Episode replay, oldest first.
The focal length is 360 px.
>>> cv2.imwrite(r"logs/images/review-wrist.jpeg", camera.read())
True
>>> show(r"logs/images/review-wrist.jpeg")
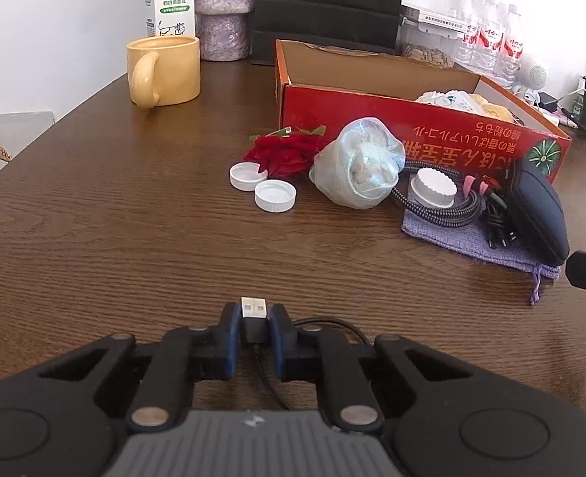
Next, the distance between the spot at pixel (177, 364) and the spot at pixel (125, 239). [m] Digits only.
0.165
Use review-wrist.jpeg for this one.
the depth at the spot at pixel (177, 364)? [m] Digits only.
0.077
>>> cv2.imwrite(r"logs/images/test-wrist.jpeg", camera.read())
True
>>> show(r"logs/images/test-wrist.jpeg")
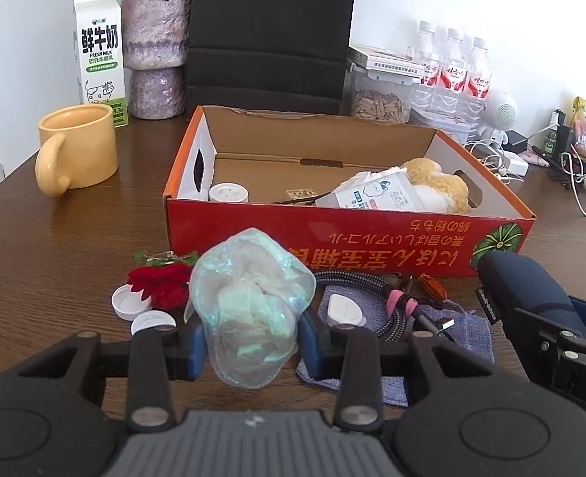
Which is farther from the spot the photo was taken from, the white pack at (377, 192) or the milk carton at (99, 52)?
milk carton
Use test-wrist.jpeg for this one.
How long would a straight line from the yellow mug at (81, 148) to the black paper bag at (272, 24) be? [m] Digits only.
0.342
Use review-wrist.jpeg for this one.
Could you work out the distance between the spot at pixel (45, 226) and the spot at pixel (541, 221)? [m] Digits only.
0.358
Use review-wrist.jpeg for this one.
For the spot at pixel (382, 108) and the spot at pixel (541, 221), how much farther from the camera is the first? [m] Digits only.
0.069
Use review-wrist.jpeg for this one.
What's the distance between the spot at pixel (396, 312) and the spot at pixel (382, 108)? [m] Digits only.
0.170
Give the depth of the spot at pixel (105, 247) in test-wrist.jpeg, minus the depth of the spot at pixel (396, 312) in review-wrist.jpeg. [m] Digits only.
0.087
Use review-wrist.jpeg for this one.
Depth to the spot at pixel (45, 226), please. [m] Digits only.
0.216
